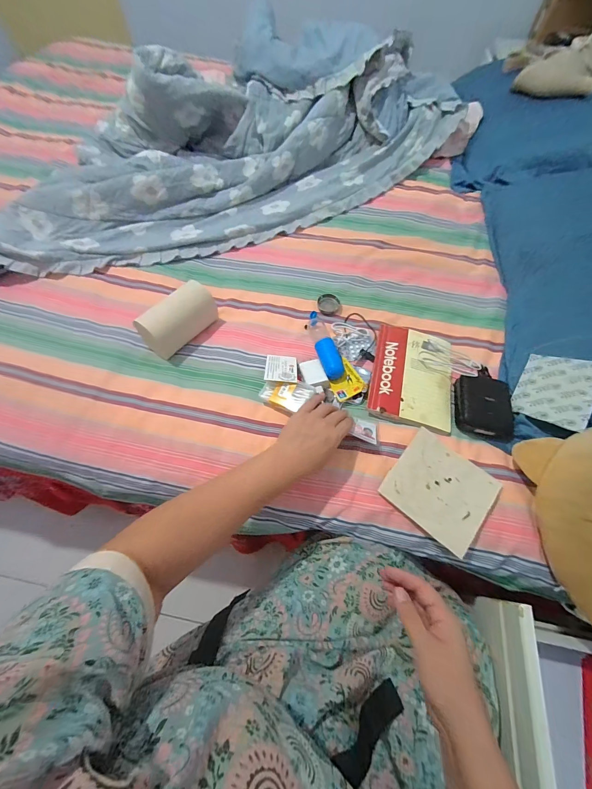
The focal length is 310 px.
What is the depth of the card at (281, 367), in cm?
53.4
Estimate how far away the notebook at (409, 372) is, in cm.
54.6
